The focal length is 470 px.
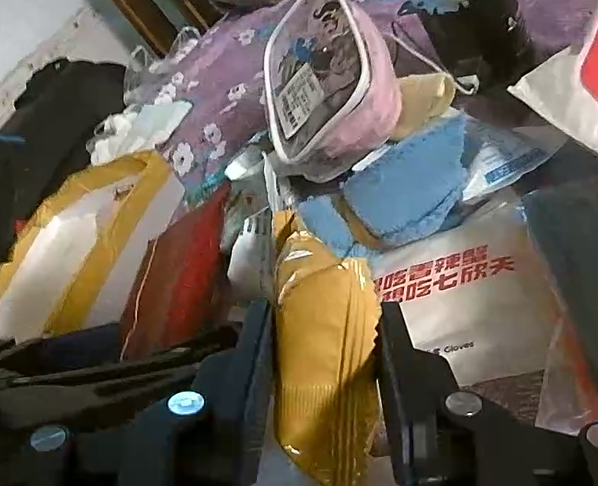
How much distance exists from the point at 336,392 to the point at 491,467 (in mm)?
54

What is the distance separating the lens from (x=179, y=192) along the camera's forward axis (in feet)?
1.159

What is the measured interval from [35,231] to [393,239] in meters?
0.384

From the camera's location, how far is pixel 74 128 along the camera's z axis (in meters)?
1.328

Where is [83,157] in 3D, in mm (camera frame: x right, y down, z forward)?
(-667, -247, 1325)

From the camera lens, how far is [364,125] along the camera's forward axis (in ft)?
0.652

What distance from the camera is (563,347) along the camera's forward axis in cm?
11.1

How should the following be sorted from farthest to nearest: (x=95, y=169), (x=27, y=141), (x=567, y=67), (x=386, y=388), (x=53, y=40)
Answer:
(x=53, y=40) > (x=27, y=141) > (x=95, y=169) > (x=567, y=67) > (x=386, y=388)

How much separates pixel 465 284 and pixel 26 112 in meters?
1.498

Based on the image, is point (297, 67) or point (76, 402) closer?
point (76, 402)

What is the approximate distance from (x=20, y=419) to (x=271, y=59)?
220mm

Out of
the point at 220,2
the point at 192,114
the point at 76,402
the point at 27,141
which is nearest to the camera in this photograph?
the point at 76,402

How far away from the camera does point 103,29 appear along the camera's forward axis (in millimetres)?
1685

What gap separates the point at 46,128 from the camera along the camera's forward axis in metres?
1.273

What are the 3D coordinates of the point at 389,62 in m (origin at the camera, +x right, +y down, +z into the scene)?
(0.041, -0.081, 0.200)

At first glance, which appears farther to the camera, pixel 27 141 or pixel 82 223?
pixel 27 141

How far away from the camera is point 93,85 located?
1395 millimetres

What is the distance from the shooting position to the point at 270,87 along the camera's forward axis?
0.818 ft

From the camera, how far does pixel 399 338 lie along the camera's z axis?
102 mm

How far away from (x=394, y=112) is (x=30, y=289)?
13.67 inches

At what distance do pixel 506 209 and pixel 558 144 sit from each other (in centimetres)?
3.6

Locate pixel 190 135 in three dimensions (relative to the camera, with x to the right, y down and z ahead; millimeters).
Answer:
(-100, -97, 417)

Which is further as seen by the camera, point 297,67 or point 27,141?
point 27,141
